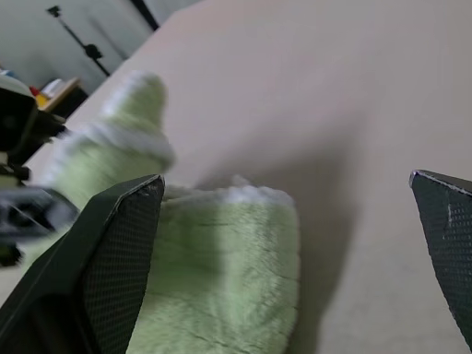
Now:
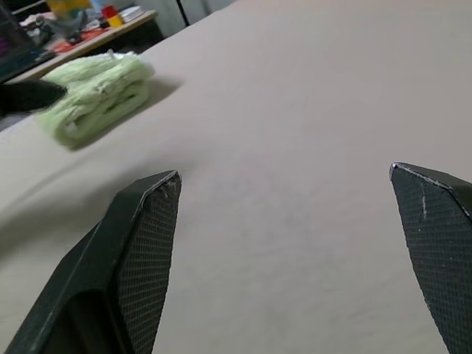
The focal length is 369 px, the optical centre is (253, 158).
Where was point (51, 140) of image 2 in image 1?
out of view
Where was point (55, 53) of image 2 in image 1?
out of view
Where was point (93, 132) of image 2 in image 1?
hidden
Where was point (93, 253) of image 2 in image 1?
on the gripper
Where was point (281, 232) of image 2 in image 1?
hidden
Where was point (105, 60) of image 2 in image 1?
hidden
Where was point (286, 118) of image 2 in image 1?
[200, 134]
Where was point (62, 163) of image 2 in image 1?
hidden
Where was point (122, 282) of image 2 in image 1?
on the gripper
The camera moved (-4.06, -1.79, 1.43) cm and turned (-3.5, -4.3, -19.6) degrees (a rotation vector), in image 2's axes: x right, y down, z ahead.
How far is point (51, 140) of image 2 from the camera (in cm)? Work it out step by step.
Same point in image 1: out of view, so can't triangulate
Estimated depth ≈ 49.4 cm
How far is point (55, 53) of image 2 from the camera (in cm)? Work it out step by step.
Same point in image 1: out of view, so can't triangulate
Estimated depth ≈ 120.0 cm
